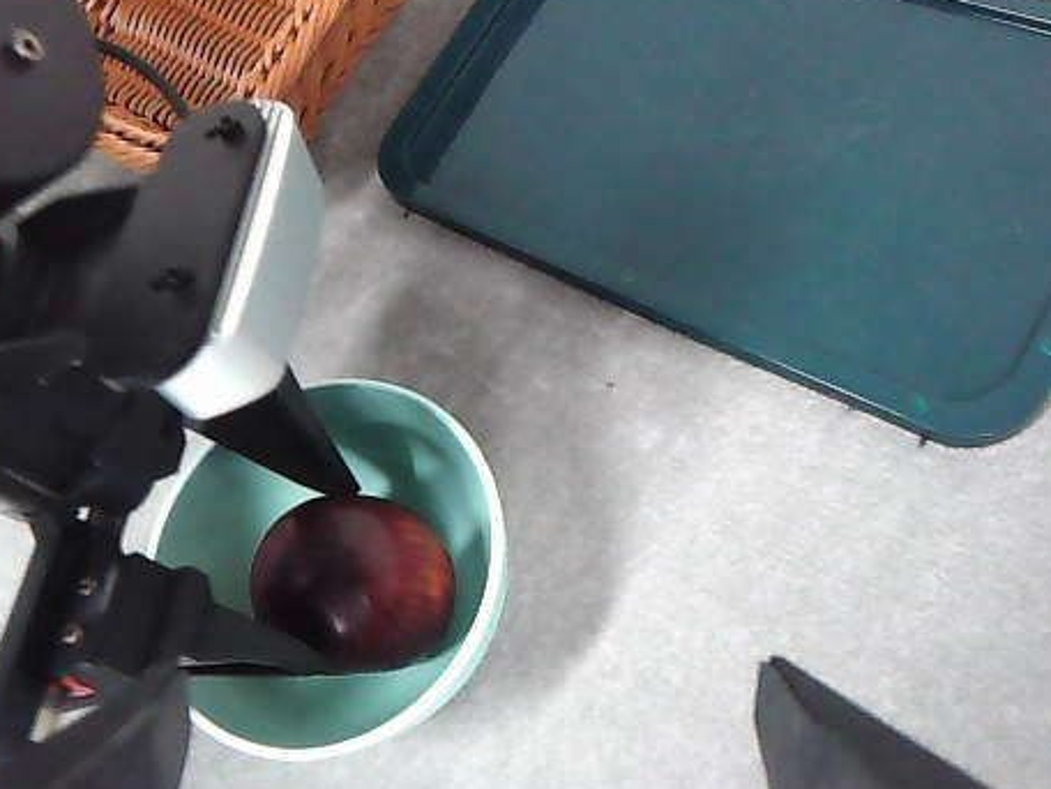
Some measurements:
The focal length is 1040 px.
Compared with the dark maroon plum at pixel [349, 575], is the dark green tray at pixel [872, 176] further right or left in the photo? right
For grasp planning: is the width of the dark maroon plum at pixel [349, 575] less than 14 cm? Yes.
Could you work out how the teal bowl at pixel [411, 453] must move to reach the dark maroon plum at pixel [349, 575], in terms of the camera's left/right, up/down and forward/back? Report lengths in cm. No need to be exact. Count right and down and forward as positive. -2, 4, -4
Which vertical direction in the frame gets the dark green tray at pixel [872, 176] over to the dark maroon plum at pixel [349, 575]? down
